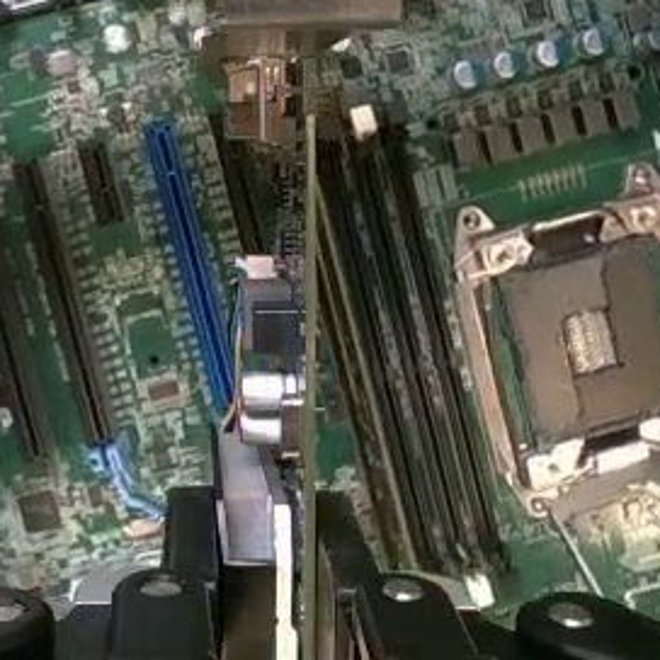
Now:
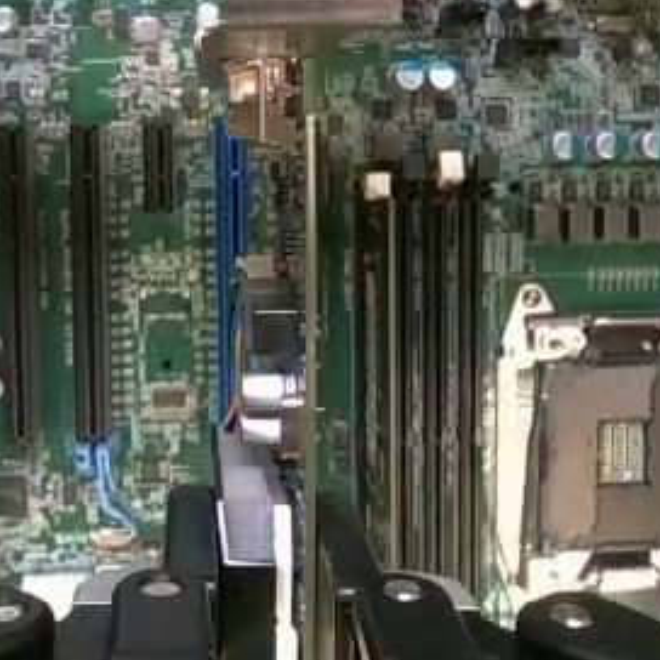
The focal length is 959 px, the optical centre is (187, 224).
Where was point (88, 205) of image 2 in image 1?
[47, 233]
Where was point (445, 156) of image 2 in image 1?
[356, 112]
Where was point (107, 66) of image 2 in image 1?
[36, 104]
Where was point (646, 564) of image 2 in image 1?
[636, 438]
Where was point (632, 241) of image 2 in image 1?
[550, 146]
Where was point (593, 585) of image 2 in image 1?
[591, 469]
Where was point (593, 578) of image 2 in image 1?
[590, 462]
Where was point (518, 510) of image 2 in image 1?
[505, 418]
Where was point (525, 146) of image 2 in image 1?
[432, 84]
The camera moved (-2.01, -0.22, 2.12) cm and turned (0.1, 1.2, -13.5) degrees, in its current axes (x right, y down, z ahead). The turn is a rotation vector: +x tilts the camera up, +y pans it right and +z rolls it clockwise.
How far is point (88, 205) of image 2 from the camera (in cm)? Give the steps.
Same point in image 1: (47, 233)
Lens distortion: small
Without the rotation = (47, 233) rotated by (-0.1, -1.2, 13.5) degrees = (28, 199)
Parallax in x = 28 − 88 = -60 px
Pixels from centre = 28 − 187 = -159 px
Depth = (focal length × move right − pixels from centre × move ahead) / parallax = (959 × (-2.01) − (-159) × 2.12) / (-60) = (-1927.59 − (-337.08)) / (-60) = -1590.51 / (-60) = 26.5 cm
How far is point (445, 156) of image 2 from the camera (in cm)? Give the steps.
Same point in image 1: (356, 112)
Lens distortion: small
Without the rotation = (356, 112) rotated by (-0.1, -1.2, 13.5) degrees = (357, 154)
Parallax in x = 357 − 445 = -88 px
Pixels from centre = 357 − 187 = 170 px
Depth = (focal length × move right − pixels from centre × move ahead) / parallax = (959 × (-2.01) − 170 × 2.12) / (-88) = (-1927.59 − 360.4) / (-88) = -2287.99 / (-88) = 26.0 cm
